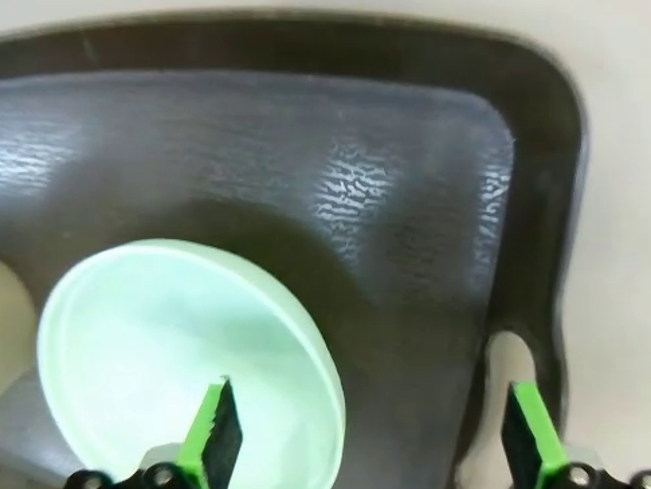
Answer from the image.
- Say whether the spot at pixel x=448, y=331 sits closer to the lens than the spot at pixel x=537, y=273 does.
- no
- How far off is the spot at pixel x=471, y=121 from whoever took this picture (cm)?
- Roughly 16.5 cm from the viewpoint.
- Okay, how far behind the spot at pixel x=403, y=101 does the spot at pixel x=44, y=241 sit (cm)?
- About 4.4 cm further away.
